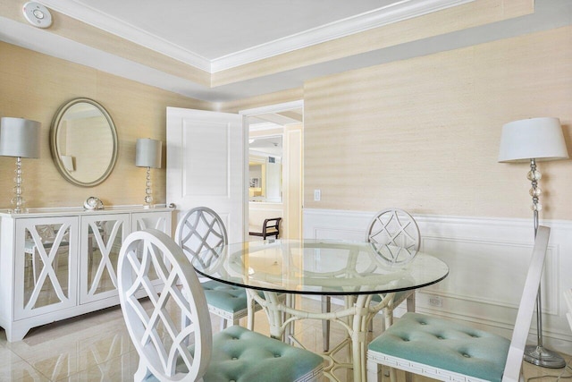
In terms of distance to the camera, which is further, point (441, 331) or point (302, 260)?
point (302, 260)

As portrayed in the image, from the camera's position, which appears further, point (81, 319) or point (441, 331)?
point (81, 319)

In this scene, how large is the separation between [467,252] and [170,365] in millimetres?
2475

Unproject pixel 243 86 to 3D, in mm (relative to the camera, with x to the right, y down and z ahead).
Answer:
(-479, -1180, 3771)

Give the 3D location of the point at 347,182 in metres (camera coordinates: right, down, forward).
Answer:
(0.61, -0.08, 3.34)

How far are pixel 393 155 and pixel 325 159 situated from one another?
71 centimetres

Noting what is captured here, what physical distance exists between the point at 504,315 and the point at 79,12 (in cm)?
411

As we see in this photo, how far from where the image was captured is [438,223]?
2844 mm

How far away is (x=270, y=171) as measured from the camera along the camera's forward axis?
8.07 m

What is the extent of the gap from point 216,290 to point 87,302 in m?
1.46

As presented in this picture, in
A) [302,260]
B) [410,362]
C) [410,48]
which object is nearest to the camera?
[410,362]

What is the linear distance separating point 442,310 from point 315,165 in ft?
5.90

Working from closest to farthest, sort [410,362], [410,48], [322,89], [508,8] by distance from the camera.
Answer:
[410,362], [508,8], [410,48], [322,89]

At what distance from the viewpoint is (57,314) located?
265cm

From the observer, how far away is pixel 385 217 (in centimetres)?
303

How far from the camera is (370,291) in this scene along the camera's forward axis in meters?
1.34

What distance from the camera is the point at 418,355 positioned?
133 cm

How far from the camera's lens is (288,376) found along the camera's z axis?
119 centimetres

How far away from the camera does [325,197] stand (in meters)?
3.49

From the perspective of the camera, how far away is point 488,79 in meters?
2.64

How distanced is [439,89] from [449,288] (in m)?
1.68

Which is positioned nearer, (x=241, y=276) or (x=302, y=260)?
(x=241, y=276)

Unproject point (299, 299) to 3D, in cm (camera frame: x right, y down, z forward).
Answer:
(15, 114, 353)
